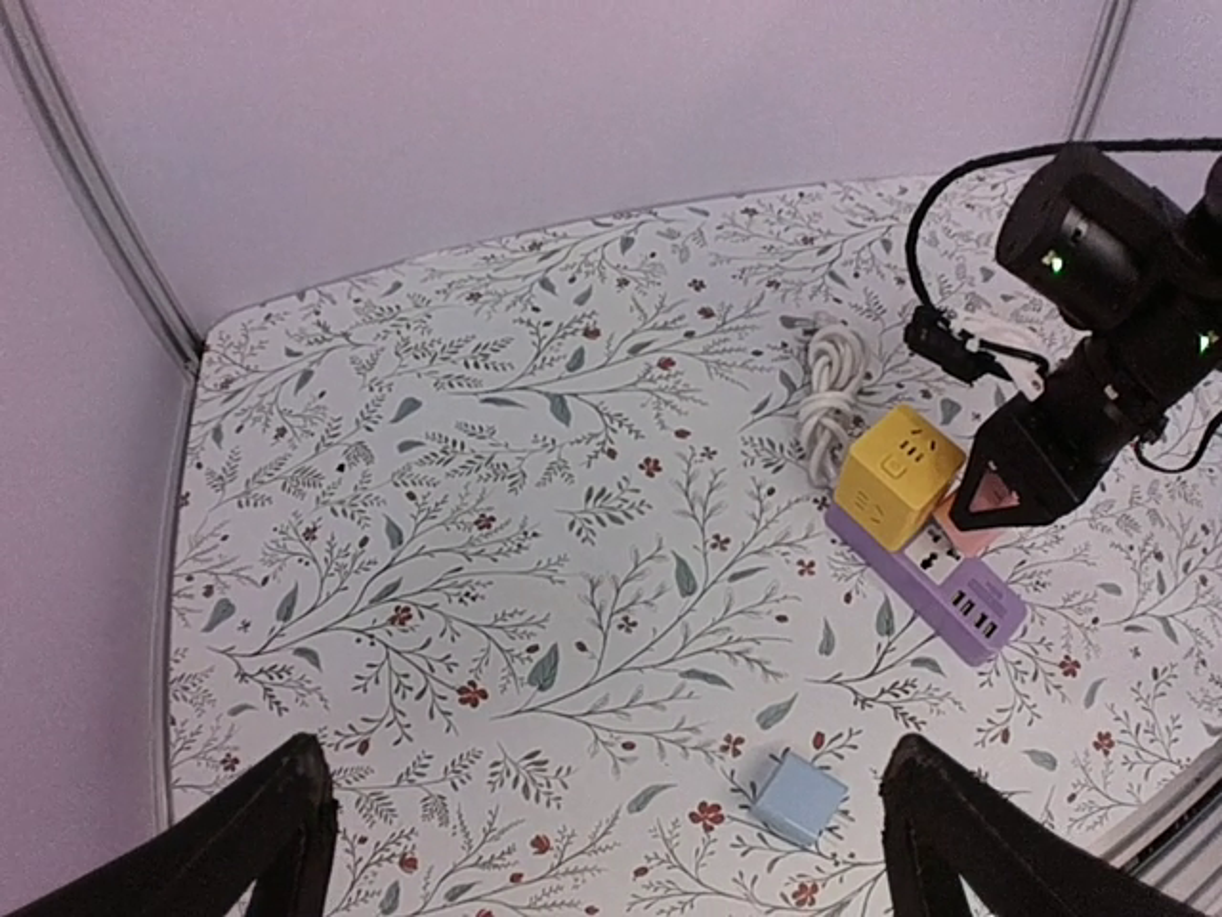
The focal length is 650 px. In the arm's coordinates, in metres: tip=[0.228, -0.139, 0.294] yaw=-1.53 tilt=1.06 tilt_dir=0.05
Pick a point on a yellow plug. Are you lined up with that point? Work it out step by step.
Yellow plug: at (902, 467)
Spot straight below the gripper: (619, 839)
Gap right in the image ≈ 0.172 m
Gap up in the image ≈ 0.193 m
Image right, in the arm's axes = (cos(yaw), sin(yaw)) = (cos(-1.53), sin(-1.53)) = (0.041, -0.999)
Image up, in the arm's axes = (-sin(yaw), cos(yaw)) = (0.999, 0.041)
Move = gap right · image right + gap up · image up = 0.172 · (0.041, -0.999) + 0.193 · (0.999, 0.041) = (0.200, -0.164) m
Goal = tip + move = (0.228, -0.139) + (0.200, -0.164) = (0.428, -0.303) m
Distance to move = √(0.200² + (-0.164)²) = 0.259 m
Lined up (within 0.02 m)? 0.259 ≥ 0.02, so no
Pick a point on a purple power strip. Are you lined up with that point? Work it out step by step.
Purple power strip: at (974, 610)
Spot straight below the gripper: (619, 839)
Gap right in the image ≈ 0.233 m
Gap up in the image ≈ 0.120 m
Image right, in the arm's axes = (cos(yaw), sin(yaw)) = (cos(-1.53), sin(-1.53)) = (0.041, -0.999)
Image up, in the arm's axes = (-sin(yaw), cos(yaw)) = (0.999, 0.041)
Move = gap right · image right + gap up · image up = 0.233 · (0.041, -0.999) + 0.120 · (0.999, 0.041) = (0.129, -0.228) m
Goal = tip + move = (0.228, -0.139) + (0.129, -0.228) = (0.357, -0.367) m
Distance to move = √(0.129² + (-0.228)²) = 0.262 m
Lined up (within 0.02 m)? 0.262 ≥ 0.02, so no
